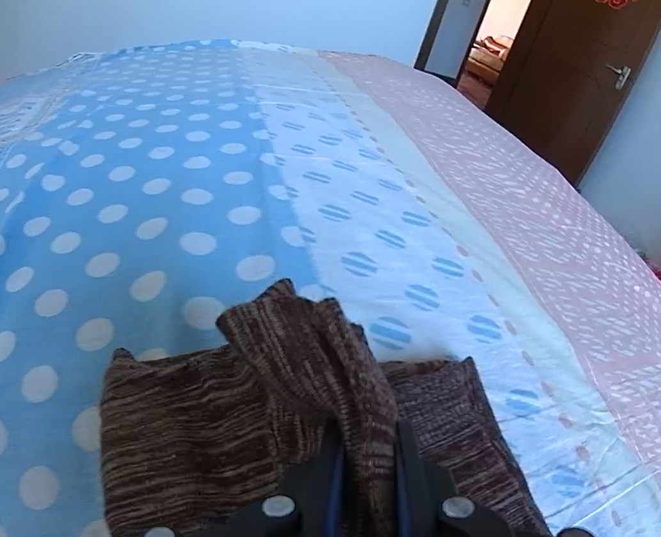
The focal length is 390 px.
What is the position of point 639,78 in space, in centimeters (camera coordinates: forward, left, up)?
(146.0, -162.8, 115.5)

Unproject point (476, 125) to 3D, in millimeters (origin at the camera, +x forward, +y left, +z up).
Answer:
(732, -292, 307)

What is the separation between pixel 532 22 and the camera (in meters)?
2.01

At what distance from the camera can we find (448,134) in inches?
25.63

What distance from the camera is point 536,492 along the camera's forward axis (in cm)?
20.8

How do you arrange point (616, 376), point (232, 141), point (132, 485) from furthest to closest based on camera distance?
point (232, 141) → point (616, 376) → point (132, 485)

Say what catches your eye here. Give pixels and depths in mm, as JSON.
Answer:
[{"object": "brown door", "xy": [602, 44], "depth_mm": 1561}]

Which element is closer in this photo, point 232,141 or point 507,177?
point 232,141

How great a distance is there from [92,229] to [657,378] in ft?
2.00

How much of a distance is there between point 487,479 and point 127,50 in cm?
121.7

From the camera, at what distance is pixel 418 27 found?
186.9cm

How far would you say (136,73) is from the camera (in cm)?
69.7

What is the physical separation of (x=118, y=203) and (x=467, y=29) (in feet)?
14.08

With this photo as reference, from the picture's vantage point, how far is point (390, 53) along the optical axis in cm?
195.2

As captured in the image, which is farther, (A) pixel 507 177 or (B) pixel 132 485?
(A) pixel 507 177

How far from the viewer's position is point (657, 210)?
4.962ft

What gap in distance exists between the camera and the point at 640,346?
341 millimetres

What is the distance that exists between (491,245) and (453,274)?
94 millimetres
